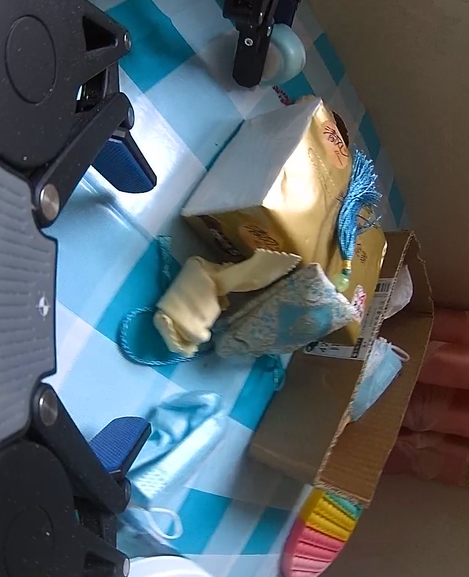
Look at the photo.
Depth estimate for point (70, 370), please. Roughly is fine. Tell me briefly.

In camera coordinates, point (70, 370) has a depth of 0.15m.

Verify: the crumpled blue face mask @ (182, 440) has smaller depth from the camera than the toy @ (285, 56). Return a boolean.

true

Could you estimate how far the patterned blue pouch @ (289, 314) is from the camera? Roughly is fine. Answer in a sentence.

From where the picture was taken, the patterned blue pouch @ (289, 314) is about 0.17m away.

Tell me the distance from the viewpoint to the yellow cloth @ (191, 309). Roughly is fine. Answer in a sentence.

The estimated depth of the yellow cloth @ (191, 309) from the camera is 0.17m.

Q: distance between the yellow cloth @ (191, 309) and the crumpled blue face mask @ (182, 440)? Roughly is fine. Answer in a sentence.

In the real scene, the yellow cloth @ (191, 309) and the crumpled blue face mask @ (182, 440) are separated by 0.07m, point to point.

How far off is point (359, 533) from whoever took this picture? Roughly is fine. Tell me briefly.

Point (359, 533) lies at roughly 0.83m from the camera.

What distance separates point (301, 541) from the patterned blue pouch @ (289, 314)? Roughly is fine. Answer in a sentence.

A straight line from point (301, 541) to the patterned blue pouch @ (289, 314) would be 0.30m long.

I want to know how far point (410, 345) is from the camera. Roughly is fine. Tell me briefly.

Point (410, 345) sits 0.35m from the camera.

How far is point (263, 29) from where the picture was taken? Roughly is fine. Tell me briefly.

Point (263, 29) appears at a camera distance of 0.15m.

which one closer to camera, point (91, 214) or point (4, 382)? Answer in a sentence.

Between point (91, 214) and point (4, 382), the one closer to the camera is point (4, 382).

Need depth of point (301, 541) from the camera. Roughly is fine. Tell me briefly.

Point (301, 541) lies at roughly 0.31m from the camera.

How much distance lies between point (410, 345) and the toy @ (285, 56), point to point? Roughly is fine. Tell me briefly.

Going straight from point (410, 345) to the toy @ (285, 56) covers 0.31m.

